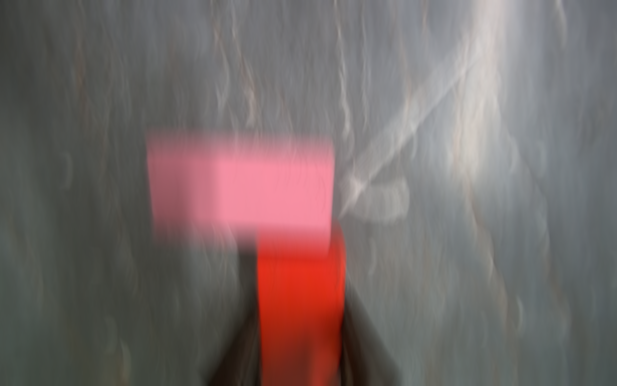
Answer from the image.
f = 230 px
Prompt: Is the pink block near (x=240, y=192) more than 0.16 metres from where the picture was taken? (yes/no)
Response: no

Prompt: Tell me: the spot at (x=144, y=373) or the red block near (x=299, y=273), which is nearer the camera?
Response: Going with the red block near (x=299, y=273).

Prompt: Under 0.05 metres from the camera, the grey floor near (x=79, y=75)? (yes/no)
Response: no

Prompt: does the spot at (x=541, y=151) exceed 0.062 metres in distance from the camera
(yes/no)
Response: yes

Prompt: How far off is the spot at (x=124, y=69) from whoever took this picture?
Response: It's roughly 0.079 metres from the lens.

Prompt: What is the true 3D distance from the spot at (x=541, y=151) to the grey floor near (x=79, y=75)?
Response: Best guess: 0.167 metres.

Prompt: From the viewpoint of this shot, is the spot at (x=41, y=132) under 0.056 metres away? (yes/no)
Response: no

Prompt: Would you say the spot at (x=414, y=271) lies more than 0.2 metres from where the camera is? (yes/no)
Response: no

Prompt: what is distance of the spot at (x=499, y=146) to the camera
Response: Somewhere near 0.082 metres.

